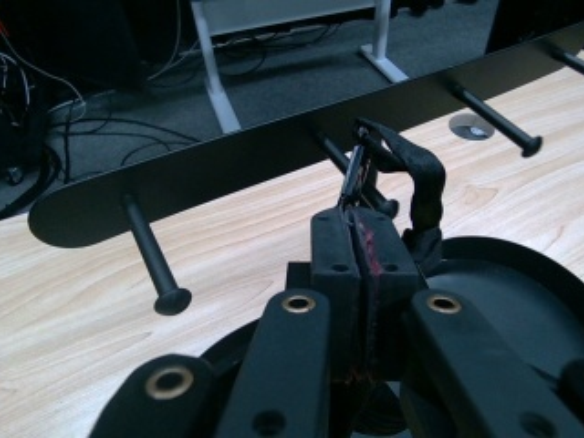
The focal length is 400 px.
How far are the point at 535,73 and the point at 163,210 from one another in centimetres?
17.9

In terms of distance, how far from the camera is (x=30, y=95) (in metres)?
1.466

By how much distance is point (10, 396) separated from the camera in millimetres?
271

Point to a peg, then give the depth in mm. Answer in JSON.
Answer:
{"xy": [152, 256], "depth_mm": 104}

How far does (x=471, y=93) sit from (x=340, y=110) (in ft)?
0.223

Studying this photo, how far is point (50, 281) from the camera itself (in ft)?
1.079

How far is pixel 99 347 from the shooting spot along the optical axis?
0.949 ft

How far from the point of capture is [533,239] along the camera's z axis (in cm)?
32.6

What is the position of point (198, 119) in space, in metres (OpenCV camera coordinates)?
(-0.356, -0.379, 1.518)

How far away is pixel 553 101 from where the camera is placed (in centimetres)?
45.0

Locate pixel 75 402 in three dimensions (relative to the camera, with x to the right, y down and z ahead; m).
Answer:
(-0.143, 0.122, 0.265)

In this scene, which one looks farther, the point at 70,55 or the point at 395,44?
the point at 395,44

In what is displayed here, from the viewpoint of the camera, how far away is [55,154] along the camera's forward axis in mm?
1435

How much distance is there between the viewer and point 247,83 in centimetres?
165.7

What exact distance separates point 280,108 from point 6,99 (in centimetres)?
92.6

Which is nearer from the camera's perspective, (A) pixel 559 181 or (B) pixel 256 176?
(B) pixel 256 176

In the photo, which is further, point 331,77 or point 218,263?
point 331,77

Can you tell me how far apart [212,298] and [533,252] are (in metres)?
0.243
